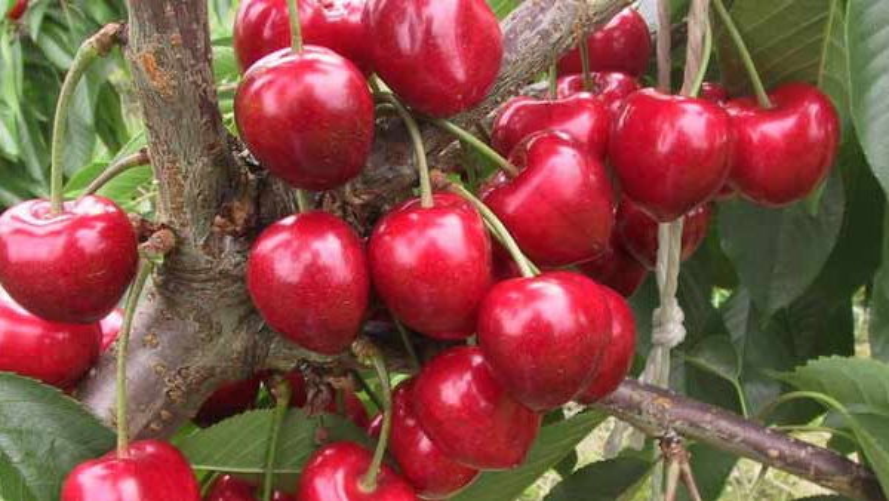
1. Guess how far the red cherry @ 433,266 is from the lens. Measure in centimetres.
27.7
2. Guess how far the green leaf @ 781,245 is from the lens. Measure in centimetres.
42.4
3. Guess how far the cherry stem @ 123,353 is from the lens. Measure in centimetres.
29.5
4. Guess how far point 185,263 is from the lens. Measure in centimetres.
30.3
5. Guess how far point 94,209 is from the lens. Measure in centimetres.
29.8
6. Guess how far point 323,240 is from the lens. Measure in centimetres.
27.8
